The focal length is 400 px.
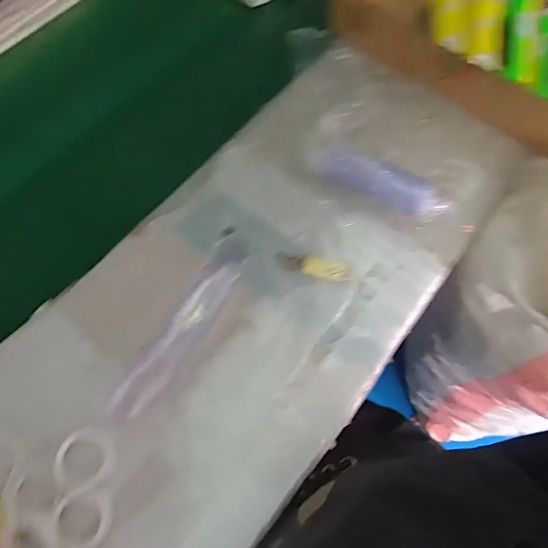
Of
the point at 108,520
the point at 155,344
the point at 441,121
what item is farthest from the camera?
the point at 441,121

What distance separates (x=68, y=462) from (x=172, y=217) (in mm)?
284

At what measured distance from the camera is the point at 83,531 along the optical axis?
37.1 centimetres

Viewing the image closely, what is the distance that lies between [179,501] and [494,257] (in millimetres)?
455

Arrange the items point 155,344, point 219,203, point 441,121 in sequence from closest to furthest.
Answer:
1. point 155,344
2. point 219,203
3. point 441,121

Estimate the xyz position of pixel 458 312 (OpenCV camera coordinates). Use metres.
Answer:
(0.266, 0.055, 0.567)

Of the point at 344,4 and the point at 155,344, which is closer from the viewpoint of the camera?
the point at 155,344

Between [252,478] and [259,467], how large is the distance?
11mm

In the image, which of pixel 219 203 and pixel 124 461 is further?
pixel 219 203

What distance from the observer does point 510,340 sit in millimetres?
495

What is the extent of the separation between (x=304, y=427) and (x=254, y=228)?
239mm

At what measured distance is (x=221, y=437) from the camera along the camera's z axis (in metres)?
0.415

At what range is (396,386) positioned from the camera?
3.476 ft

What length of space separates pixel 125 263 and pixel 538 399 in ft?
1.771

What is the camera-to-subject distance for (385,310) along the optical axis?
18.14 inches

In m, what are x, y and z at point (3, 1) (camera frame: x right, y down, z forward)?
(-0.410, -0.414, 0.649)

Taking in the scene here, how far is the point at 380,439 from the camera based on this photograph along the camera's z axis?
1.703 ft

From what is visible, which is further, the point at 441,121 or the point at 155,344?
the point at 441,121

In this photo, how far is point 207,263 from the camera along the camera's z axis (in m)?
0.488

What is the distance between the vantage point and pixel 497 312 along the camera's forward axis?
498 millimetres

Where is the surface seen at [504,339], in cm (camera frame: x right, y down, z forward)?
(29.8, 8.5, 50.3)

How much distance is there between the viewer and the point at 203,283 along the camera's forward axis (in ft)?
1.572

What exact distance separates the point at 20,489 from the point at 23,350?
0.462 feet
